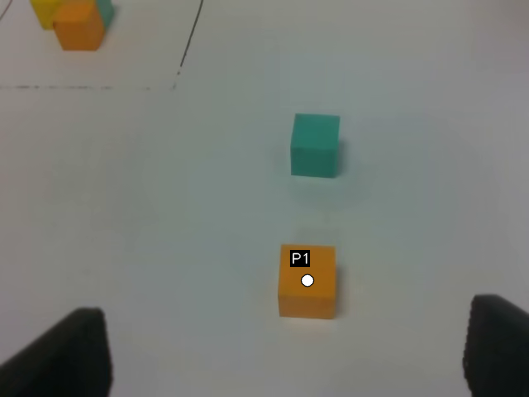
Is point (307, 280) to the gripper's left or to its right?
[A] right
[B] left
[A]
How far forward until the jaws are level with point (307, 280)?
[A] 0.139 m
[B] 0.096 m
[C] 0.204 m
[C]
